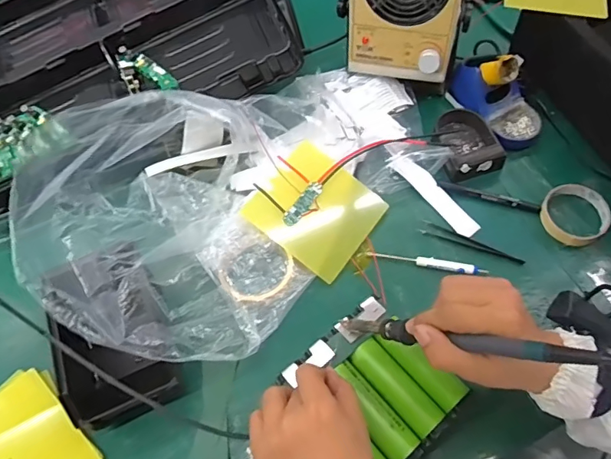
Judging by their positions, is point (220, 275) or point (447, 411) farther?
point (220, 275)

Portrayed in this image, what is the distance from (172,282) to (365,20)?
40.5 cm

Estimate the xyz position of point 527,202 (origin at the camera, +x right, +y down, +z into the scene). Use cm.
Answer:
(28.9, -3.5, 59.0)

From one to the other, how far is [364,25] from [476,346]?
0.45 m

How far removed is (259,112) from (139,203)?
0.18 meters

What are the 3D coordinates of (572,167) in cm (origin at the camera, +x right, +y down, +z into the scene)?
(36.4, -8.4, 61.6)

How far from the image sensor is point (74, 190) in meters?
0.58

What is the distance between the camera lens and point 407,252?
1.892 feet

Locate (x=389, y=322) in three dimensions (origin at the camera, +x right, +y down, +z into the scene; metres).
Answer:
(0.076, 0.084, 0.422)

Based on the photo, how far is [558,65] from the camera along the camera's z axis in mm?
627

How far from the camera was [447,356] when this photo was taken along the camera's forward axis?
1.165 ft

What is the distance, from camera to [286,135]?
0.61 m

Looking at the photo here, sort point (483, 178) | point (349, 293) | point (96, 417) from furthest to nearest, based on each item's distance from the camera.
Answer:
point (483, 178), point (349, 293), point (96, 417)

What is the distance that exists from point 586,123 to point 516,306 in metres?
0.41

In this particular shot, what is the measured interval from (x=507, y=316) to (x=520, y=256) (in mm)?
249

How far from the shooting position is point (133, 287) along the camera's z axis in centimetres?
47.9

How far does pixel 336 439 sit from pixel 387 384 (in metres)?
0.12

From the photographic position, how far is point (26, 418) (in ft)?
1.72

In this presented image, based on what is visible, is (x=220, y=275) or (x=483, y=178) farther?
(x=483, y=178)

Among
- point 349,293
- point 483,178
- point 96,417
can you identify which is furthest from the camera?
point 483,178

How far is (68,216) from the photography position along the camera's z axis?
1.798ft

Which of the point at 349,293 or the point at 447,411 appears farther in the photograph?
the point at 349,293

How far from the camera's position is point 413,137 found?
64.2 cm
